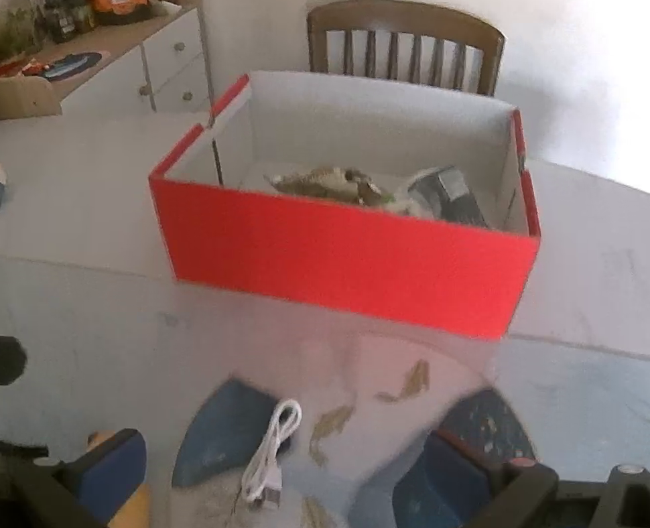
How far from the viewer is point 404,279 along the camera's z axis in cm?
33.8

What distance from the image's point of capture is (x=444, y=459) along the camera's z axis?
0.108 m

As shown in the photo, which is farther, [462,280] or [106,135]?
[106,135]

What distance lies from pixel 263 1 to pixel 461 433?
1.034 m

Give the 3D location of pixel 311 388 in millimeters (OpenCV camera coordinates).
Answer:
(-9, 85, 332)

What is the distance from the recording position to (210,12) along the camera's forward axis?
1053 millimetres

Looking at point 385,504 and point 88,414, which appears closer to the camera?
point 385,504

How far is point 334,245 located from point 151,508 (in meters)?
0.208

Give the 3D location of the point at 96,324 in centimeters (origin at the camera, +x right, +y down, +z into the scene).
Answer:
(-18.6, 4.7, 37.0)

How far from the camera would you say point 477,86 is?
1.002m

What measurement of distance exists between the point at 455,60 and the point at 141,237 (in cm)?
82.8

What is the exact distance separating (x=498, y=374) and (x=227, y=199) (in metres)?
0.229

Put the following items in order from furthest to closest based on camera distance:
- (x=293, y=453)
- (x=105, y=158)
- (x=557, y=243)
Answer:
(x=105, y=158), (x=557, y=243), (x=293, y=453)

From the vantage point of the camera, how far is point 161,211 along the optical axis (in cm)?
35.2

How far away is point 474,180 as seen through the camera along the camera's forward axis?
48.9 cm

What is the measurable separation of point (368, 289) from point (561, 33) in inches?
36.34

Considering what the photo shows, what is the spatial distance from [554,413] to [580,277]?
155mm

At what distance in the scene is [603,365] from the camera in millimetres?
345

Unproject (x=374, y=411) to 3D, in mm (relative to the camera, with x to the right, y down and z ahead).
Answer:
(34, 98, 320)

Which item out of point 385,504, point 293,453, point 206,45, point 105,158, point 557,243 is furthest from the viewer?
point 206,45

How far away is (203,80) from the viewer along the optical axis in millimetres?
1092

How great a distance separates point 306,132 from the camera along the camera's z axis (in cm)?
50.2
